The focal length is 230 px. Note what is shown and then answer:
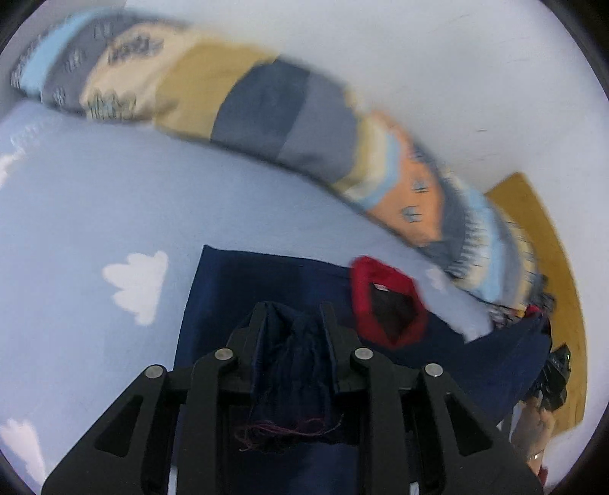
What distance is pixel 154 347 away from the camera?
15.0 cm

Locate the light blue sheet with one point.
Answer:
(76, 213)

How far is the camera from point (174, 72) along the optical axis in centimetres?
22.6

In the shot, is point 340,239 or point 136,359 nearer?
point 136,359

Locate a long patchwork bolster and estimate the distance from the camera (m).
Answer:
(267,110), 0.274 m

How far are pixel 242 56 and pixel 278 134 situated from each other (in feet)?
0.447

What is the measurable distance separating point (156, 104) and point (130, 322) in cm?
29.3

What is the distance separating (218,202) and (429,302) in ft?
1.212

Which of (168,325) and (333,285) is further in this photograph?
(333,285)

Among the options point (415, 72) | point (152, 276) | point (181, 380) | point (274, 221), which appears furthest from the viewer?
point (415, 72)

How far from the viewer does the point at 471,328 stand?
39.7 centimetres

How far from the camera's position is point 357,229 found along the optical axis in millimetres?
347

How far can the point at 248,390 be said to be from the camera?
0.063 meters

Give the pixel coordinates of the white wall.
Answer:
[419,57]

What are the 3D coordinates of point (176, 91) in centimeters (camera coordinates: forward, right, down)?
(24.5, -16.6, -22.4)

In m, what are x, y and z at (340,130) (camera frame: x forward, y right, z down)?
(0.303, 0.068, -0.171)

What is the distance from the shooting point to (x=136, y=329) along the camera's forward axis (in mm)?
149

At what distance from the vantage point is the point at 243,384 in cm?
6.5

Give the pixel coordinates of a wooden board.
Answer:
[533,213]

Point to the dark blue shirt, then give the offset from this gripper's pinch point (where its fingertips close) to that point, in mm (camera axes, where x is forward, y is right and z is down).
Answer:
(244,289), offset (42, -37, -4)

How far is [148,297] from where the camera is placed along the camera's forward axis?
0.547 feet

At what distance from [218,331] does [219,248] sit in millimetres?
97
